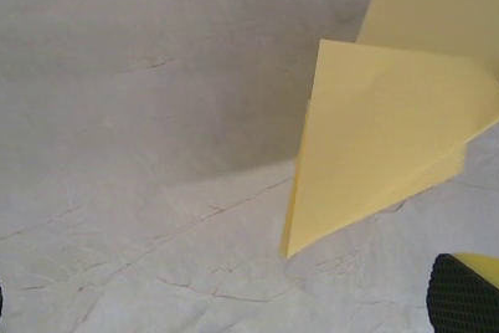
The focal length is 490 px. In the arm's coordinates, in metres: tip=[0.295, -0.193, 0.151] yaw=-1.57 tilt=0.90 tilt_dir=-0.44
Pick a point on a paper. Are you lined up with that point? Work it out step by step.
Paper: pixel (402, 97)
Where the gripper would land if lowered straight down: (61, 272)
Offset right in the image ≈ 0.102 m
Offset up in the image ≈ 0.063 m
Image right, in the arm's axes = (cos(yaw), sin(yaw)) = (cos(-1.57), sin(-1.57)) = (0.001, -1.000)
Image up, in the arm's axes = (-sin(yaw), cos(yaw)) = (1.000, 0.001)
Move = offset right × image right + offset up × image up = 0.102 × (0.001, -1.000) + 0.063 × (1.000, 0.001) = (0.063, -0.102) m
Goal = tip + move = (0.295, -0.193) + (0.063, -0.102) = (0.358, -0.295) m
Length of the move = √(0.063² + (-0.102)²) = 0.120 m
Lined up (within 0.02 m)? 0.120 ≥ 0.02, so no
